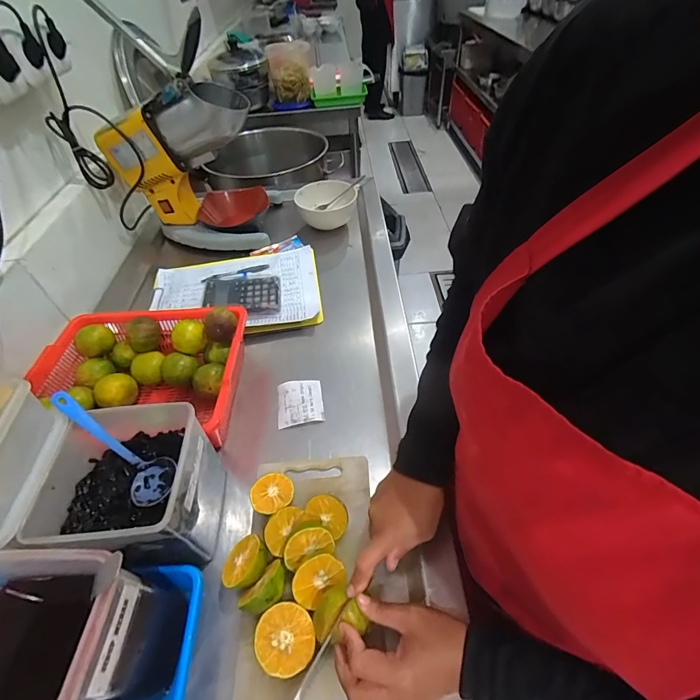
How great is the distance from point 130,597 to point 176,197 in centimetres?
79.7

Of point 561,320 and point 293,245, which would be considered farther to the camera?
point 293,245

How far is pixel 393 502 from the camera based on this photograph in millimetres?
385

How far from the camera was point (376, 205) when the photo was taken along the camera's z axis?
100.3cm

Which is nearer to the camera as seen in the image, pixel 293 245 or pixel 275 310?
pixel 275 310

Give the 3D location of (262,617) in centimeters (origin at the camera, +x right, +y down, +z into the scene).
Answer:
(-8.5, 26.3, 37.2)

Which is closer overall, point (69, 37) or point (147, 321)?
point (147, 321)

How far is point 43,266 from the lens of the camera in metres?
0.629

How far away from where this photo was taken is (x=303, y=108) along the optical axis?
1.371 meters

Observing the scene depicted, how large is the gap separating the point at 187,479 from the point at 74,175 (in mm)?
729

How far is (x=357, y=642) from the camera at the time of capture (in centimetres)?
32.7

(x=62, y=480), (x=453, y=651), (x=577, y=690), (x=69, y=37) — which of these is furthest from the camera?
(x=69, y=37)

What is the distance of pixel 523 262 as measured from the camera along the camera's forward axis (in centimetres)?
22.6

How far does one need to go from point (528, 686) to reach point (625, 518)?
0.231 meters

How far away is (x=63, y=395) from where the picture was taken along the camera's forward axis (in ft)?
1.340

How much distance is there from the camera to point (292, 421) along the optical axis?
55.4 cm

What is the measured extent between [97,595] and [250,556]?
0.526 feet

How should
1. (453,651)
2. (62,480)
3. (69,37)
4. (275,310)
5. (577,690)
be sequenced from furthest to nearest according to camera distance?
1. (69,37)
2. (275,310)
3. (62,480)
4. (453,651)
5. (577,690)

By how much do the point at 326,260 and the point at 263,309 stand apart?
0.200 meters

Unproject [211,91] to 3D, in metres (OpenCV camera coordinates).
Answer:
(-0.263, -0.491, 0.719)

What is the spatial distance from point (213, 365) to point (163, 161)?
468mm

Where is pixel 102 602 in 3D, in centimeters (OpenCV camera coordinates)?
(-17.4, 17.7, 26.6)

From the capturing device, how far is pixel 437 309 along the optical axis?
177.8cm
